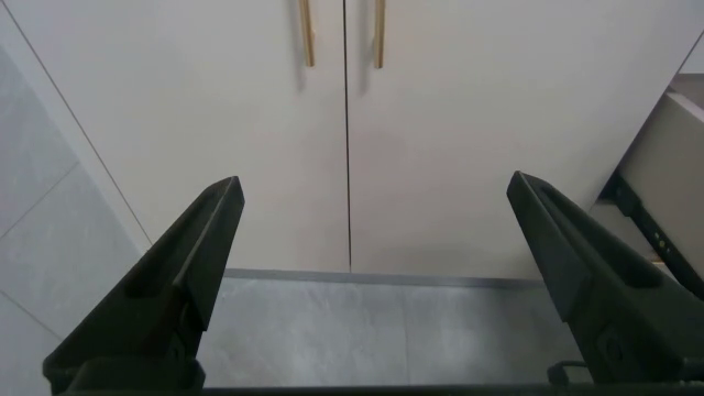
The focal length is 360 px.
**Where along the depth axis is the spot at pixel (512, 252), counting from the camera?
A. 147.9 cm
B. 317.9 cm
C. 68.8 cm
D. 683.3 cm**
C

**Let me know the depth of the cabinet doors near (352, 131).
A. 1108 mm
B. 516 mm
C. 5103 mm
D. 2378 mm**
B

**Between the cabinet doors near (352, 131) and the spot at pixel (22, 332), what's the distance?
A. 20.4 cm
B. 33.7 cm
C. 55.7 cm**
C

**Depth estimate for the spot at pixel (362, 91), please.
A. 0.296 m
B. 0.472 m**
B

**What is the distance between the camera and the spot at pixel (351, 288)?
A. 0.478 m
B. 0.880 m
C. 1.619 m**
B

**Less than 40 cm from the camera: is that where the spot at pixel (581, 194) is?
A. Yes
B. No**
B

